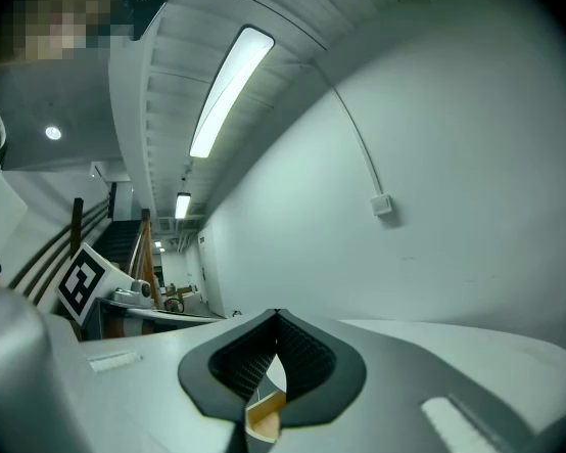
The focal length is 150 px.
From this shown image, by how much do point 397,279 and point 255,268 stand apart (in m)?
1.32

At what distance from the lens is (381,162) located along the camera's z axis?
0.64 meters

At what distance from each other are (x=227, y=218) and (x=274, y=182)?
3.896ft

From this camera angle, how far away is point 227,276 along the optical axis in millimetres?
2354

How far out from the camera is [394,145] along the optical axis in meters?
0.59

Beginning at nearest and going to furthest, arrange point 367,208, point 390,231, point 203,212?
point 390,231, point 367,208, point 203,212

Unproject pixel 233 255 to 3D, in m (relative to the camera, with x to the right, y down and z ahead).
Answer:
(-0.695, 0.397, 2.084)

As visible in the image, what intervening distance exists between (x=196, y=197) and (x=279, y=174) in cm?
236.5

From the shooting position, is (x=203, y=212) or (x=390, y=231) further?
(x=203, y=212)

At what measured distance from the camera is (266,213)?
1.41 meters

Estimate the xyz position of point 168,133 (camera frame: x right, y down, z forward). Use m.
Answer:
(-1.173, -0.981, 1.262)

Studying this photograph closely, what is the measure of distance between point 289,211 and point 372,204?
61.6 centimetres

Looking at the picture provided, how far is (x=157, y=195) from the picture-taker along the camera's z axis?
234.1 centimetres

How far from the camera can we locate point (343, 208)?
82.2 cm

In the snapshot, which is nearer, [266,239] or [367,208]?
[367,208]

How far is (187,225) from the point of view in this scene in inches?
147.86

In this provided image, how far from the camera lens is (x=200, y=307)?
3719 mm

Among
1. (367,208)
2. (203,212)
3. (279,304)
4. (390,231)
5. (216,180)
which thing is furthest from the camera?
(203,212)

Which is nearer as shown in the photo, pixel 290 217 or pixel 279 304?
pixel 290 217

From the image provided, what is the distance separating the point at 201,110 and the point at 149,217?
8.646ft

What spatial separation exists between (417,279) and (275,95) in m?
1.65

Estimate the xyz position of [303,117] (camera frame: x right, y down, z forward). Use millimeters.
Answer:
(151, -789, 997)

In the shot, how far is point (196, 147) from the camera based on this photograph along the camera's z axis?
3.758 ft
